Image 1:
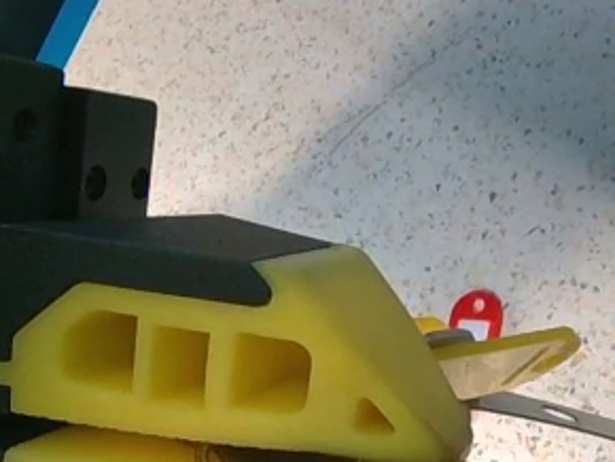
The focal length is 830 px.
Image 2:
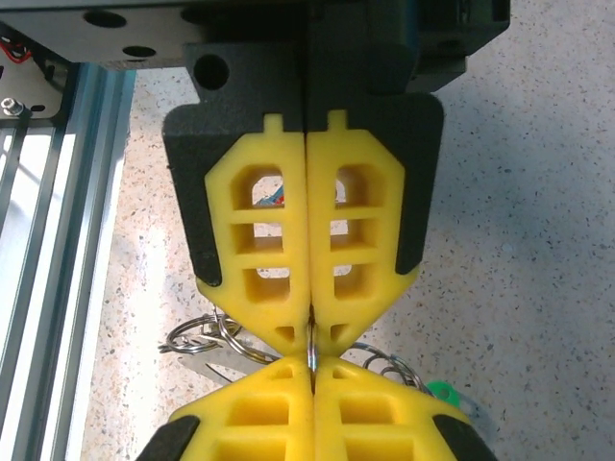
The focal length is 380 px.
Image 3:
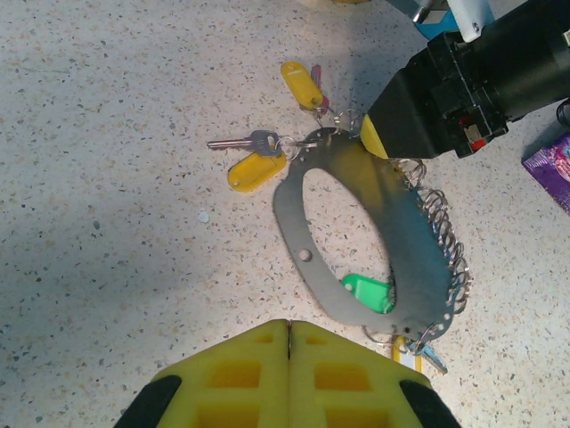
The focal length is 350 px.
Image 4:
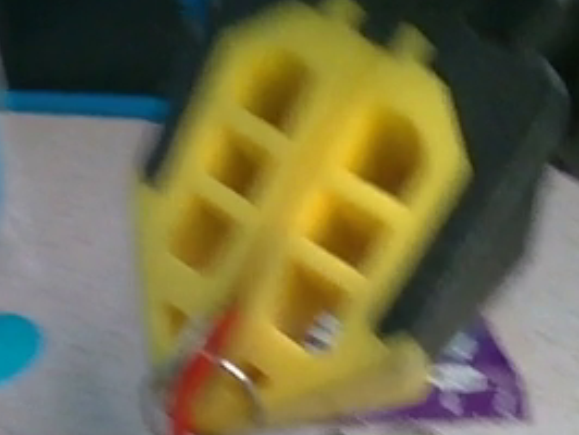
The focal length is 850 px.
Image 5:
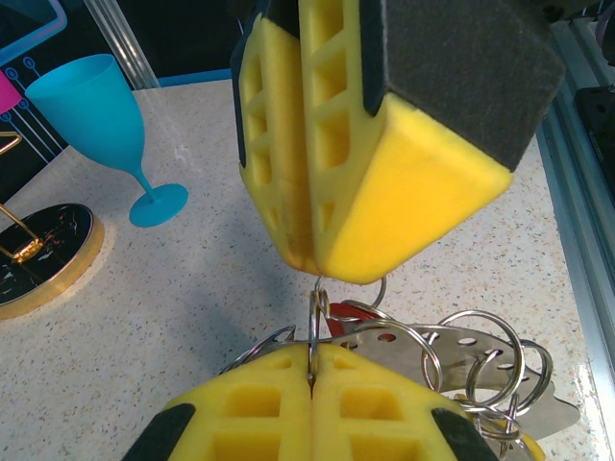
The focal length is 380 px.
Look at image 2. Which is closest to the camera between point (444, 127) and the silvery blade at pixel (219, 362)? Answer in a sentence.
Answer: The silvery blade at pixel (219, 362) is closer.
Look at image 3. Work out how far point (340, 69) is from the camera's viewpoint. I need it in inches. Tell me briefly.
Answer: About 12.2 inches.
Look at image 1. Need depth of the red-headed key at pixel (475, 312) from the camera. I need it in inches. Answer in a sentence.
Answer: I'd estimate 12.8 inches.
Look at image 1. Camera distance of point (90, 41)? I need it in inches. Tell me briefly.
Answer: Around 23.7 inches.
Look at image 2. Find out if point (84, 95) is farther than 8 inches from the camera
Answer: Yep
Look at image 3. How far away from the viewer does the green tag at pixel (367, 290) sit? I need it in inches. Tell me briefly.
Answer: About 9.4 inches from the camera.
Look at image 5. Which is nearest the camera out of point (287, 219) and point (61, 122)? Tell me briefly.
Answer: point (287, 219)
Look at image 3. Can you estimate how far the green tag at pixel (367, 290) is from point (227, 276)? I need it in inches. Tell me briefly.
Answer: Close to 3.8 inches.
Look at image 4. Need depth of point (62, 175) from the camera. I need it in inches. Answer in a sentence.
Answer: It's roughly 27.0 inches from the lens.
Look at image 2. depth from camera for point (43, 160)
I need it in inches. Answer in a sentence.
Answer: It's roughly 11.1 inches from the lens.
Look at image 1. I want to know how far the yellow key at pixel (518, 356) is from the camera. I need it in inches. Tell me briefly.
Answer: About 6.1 inches.
